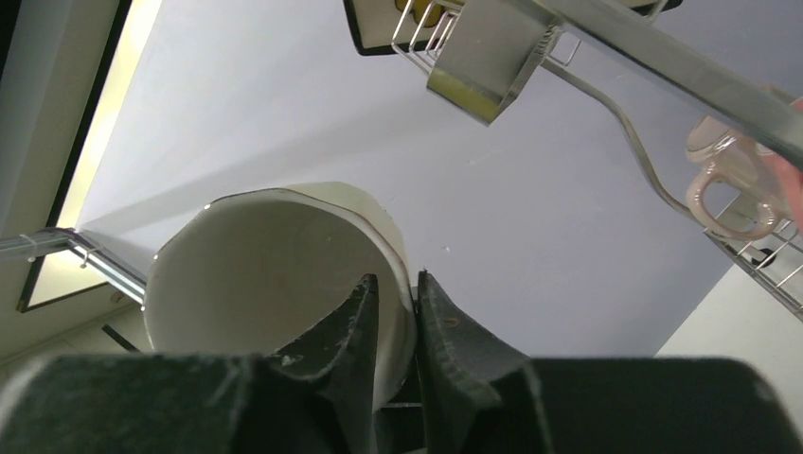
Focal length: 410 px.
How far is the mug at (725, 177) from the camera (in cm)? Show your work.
Actual size ~ 12.5 cm
Edge pixels: (697, 125), (758, 239)
Size in the image = sqrt((758 - 697)**2 + (239 - 125)**2) = 129 px
Depth = focal length * actual size / size in the image = 410 * 12.5 / 129 = 39.7 cm
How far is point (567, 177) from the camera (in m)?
0.581
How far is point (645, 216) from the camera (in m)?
0.569
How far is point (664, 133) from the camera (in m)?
0.545
